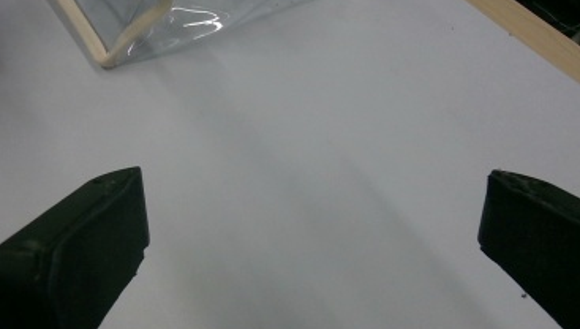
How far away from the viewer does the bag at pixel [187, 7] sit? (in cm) 28.6 cm
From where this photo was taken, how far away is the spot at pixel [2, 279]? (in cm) 5.3 cm
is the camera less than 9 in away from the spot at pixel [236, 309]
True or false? True
